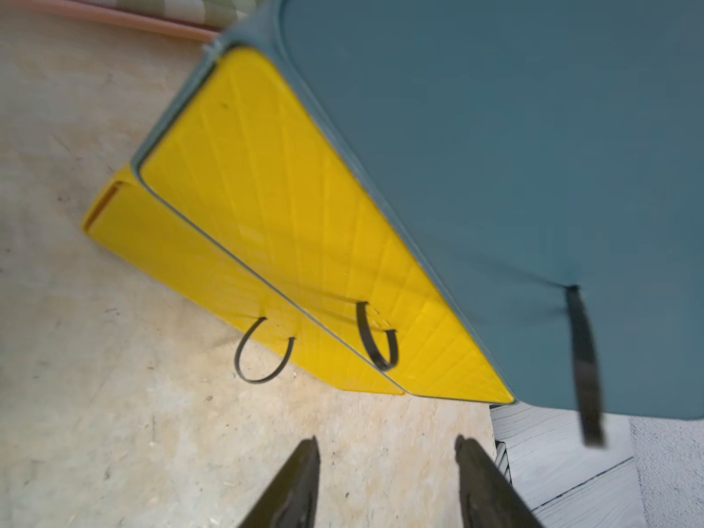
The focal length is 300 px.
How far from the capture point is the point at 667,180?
0.168ft

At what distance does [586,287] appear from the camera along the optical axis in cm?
7.7

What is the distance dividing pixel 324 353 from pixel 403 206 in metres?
0.135

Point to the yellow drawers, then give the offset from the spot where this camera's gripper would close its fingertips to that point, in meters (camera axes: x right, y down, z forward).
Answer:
(296,219), offset (-0.026, -0.067, 0.002)

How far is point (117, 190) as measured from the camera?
0.376ft

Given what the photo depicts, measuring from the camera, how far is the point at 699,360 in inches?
3.29

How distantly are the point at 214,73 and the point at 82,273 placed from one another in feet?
0.448

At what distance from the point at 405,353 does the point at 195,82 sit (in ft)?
0.423

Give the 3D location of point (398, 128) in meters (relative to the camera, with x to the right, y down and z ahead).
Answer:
(0.010, -0.026, 0.061)

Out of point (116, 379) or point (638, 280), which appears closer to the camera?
point (638, 280)

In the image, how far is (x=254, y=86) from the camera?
2.54 inches

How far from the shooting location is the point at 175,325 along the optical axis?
0.176 metres

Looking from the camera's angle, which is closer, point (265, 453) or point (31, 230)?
point (31, 230)

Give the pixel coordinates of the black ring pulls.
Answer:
(263, 352)

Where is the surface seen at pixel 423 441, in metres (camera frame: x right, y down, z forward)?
(0.089, 0.204, 0.346)

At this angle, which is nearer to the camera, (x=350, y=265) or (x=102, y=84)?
(x=350, y=265)

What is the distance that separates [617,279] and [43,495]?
0.221 meters

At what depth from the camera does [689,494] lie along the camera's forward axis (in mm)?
378

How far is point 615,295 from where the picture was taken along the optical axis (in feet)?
0.248
